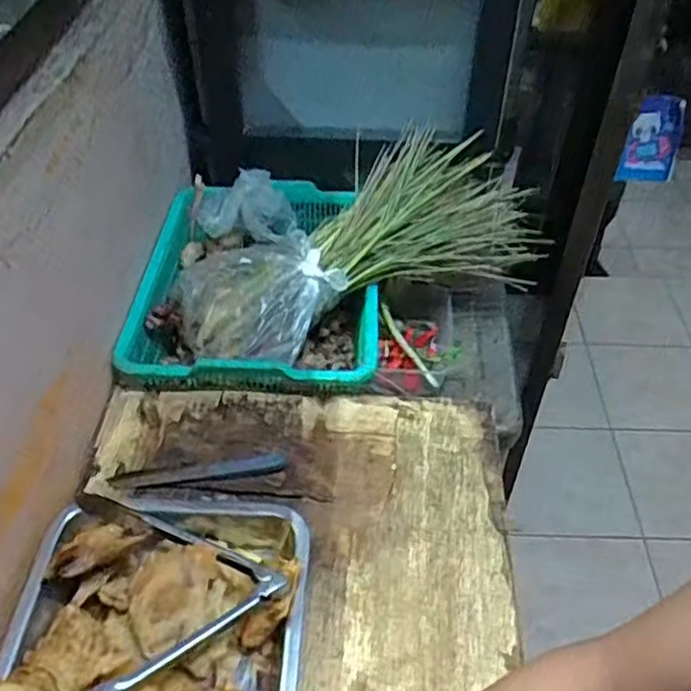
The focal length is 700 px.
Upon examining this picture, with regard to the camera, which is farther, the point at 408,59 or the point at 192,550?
the point at 408,59

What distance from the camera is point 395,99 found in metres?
1.163

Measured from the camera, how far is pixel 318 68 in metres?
1.140

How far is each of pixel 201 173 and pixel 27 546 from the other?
62.1cm

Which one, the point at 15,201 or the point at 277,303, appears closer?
the point at 15,201

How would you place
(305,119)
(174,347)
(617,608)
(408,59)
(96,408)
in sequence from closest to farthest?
(96,408), (174,347), (408,59), (305,119), (617,608)

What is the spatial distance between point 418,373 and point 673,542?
3.030ft

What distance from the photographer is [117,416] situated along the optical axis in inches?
30.72

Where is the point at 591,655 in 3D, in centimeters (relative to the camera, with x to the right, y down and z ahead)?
(13.2, 16.6, 37.6)

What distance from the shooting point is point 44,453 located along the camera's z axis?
0.653 m

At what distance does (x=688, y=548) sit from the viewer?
57.68 inches

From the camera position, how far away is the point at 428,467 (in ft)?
2.438

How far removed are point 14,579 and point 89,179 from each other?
395mm

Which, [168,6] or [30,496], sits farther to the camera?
[168,6]

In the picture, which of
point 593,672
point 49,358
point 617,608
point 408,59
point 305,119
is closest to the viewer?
point 593,672

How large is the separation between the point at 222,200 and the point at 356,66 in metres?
0.324

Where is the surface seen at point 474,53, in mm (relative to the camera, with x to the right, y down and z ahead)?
(185, -418, 1005)

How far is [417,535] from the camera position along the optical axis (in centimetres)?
69.0

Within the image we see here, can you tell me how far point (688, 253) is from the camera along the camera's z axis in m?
2.274

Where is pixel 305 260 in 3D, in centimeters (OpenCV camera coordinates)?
(-4.9, -10.4, 86.1)

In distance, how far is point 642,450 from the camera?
1632 millimetres

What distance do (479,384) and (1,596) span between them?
578 millimetres

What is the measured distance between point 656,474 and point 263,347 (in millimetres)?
1134
